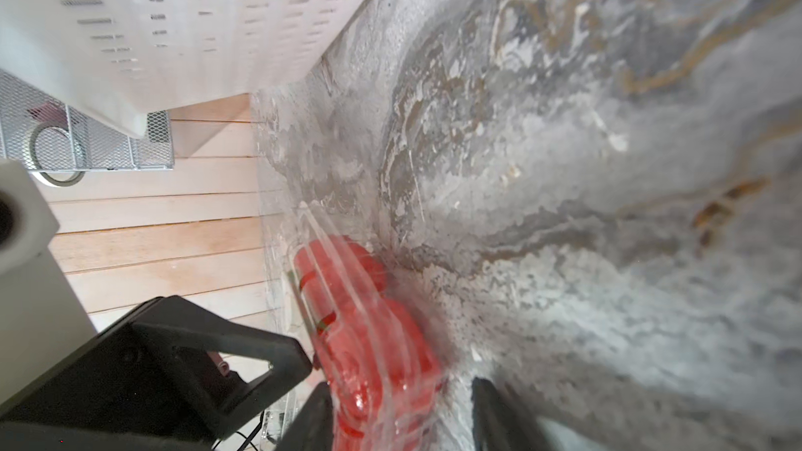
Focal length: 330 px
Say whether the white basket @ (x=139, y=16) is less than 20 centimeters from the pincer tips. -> yes
